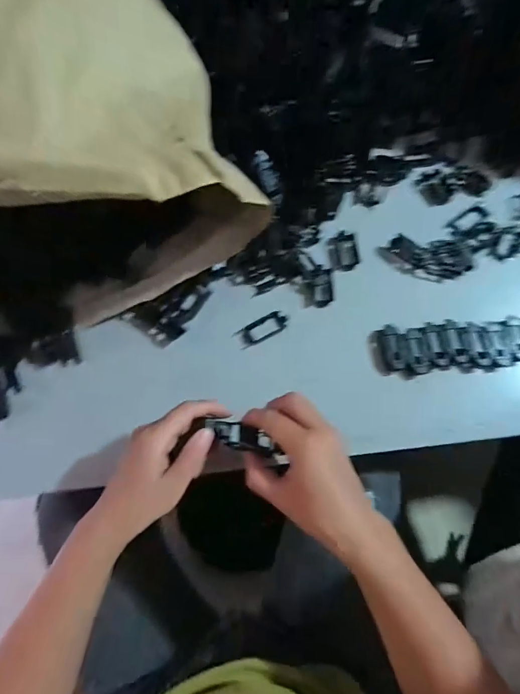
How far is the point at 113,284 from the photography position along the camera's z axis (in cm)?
41.6

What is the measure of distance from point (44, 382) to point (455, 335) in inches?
17.62

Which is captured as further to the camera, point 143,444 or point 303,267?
point 303,267

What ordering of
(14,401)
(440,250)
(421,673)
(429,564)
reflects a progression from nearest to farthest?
(421,673)
(14,401)
(440,250)
(429,564)

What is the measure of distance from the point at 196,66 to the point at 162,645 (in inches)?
24.12

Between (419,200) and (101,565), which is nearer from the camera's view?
(101,565)

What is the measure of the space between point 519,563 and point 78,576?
43.8 centimetres

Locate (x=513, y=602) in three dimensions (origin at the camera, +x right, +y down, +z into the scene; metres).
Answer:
(0.271, 0.274, 0.410)

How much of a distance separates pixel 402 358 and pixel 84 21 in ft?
1.313

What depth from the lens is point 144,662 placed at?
0.430 metres

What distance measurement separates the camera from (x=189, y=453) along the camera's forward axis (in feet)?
1.027

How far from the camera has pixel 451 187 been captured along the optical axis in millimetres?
474

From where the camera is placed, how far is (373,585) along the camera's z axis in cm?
28.2

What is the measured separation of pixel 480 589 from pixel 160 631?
14.93 inches

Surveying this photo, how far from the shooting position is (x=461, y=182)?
1.554ft

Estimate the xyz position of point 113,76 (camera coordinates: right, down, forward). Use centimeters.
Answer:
(-11.3, -20.8, 29.5)

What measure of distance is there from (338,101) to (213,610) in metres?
0.618

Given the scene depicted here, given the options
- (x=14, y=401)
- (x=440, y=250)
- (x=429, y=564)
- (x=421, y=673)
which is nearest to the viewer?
(x=421, y=673)

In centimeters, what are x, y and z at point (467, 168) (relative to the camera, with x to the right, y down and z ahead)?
(25.8, -22.2, 47.7)

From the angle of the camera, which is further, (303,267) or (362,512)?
(303,267)

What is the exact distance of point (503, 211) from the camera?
460mm

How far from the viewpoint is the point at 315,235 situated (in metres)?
0.456

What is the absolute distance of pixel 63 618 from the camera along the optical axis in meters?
0.292
